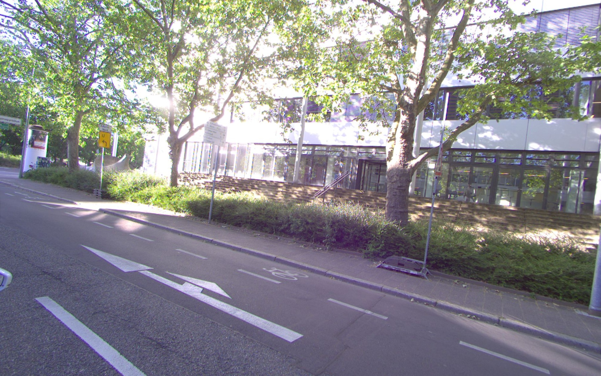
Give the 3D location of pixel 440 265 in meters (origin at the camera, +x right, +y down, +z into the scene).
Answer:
(3.35, 1.60, 7.47)

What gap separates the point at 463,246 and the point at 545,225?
744 cm

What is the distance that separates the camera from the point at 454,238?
26.7ft

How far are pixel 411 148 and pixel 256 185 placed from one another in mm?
13873

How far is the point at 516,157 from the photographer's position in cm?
1958

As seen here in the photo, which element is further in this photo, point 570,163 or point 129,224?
point 570,163

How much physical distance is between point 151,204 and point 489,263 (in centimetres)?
1287

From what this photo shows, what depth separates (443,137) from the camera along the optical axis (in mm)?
6876

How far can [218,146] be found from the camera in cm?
1125

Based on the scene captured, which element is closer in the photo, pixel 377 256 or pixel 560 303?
pixel 560 303

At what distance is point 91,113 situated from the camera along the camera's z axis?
784 inches

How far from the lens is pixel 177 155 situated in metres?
14.1

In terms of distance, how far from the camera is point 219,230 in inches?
403

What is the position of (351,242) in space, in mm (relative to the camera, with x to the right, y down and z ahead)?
(1389, 1245, 8619)

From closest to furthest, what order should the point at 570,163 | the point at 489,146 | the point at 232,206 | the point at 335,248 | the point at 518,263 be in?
1. the point at 518,263
2. the point at 335,248
3. the point at 232,206
4. the point at 489,146
5. the point at 570,163

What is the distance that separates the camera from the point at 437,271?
754 cm

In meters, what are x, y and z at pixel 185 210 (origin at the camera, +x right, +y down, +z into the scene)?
(-4.71, 0.54, 12.46)

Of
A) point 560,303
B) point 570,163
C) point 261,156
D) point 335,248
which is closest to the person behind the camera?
point 560,303

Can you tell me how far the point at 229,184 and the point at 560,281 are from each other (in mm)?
18967

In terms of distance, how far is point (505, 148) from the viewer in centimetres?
1766

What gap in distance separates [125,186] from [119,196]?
0.62 m

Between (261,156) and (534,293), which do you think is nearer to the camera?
(534,293)

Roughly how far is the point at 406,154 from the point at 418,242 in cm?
233
